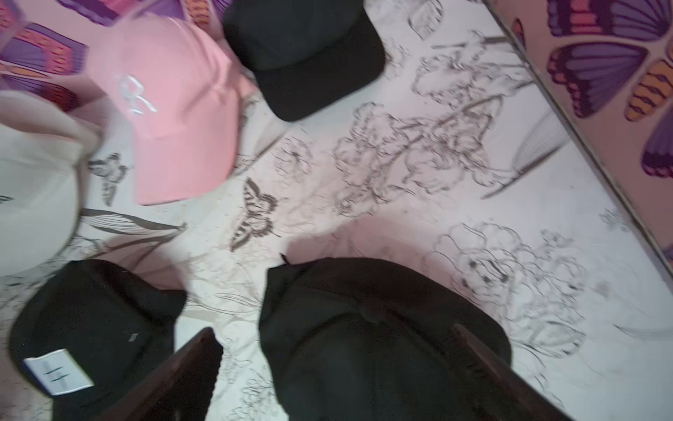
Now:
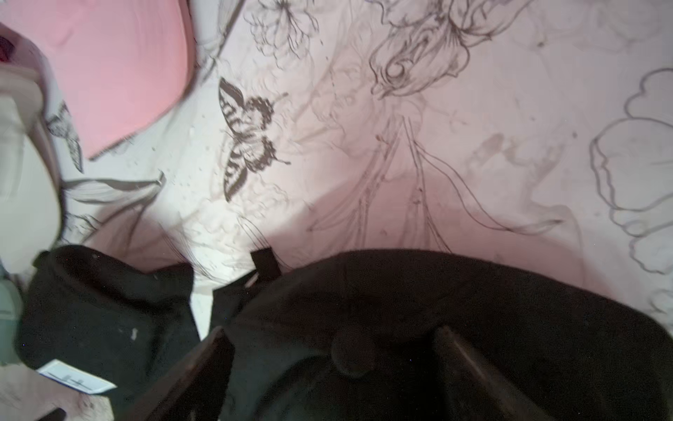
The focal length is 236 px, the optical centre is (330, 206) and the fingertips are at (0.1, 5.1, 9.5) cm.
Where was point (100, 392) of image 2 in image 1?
[70, 392]
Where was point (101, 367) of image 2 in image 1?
[92, 363]
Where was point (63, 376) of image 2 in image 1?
[54, 368]
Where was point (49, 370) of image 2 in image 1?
[48, 359]
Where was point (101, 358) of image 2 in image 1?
[99, 353]
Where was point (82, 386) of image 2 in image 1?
[59, 383]
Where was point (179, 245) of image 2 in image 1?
[182, 276]
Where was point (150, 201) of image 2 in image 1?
[166, 240]
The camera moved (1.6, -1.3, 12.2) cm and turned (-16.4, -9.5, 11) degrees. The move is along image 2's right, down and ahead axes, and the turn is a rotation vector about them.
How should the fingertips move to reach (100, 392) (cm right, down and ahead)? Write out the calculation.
Same point in image 1: (70, 392)
Lens distortion: small
Corrected for the turn = (70, 392) rotated by (16.4, 9.5, -11) degrees = (197, 315)
Shift in x = 197 − 100 = 97 px
Pixels from centre = 197 − 330 = -133 px
Depth = (focal length × move right − pixels from centre × move ahead) ÷ shift = (236 × 1.6 − (-133) × 12.2) ÷ 97 = (377.6 − (-1622.6)) ÷ 97 = 2000.2 ÷ 97 = 20.6 cm
Right of the camera ≈ -20.1 cm
Down from the camera ≈ 15.1 cm
From the fingertips = (right, down, depth) − fingertips = (-20.1, 15.1, 20.6) − (0.1, 5.1, 9.5) = (-20.2, 10.0, 11.1) cm
Between the fingers? no
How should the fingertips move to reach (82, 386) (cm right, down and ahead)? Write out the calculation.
Same point in image 1: (59, 383)
Lens distortion: small
Corrected for the turn = (59, 383) rotated by (16.4, 9.5, -11) degrees = (188, 310)
Shift in x = 188 − 82 = 106 px
Pixels from centre = 188 − 330 = -142 px
Depth = (focal length × move right − pixels from centre × move ahead) ÷ shift = (236 × 1.6 − (-142) × 12.2) ÷ 106 = (377.6 − (-1732.4)) ÷ 106 = 2110 ÷ 106 = 19.9 cm
Right of the camera ≈ -20.9 cm
Down from the camera ≈ 14.2 cm
From the fingertips = (right, down, depth) − fingertips = (-20.9, 14.2, 19.9) − (0.1, 5.1, 9.5) = (-21.0, 9.1, 10.4) cm
Between the fingers? no
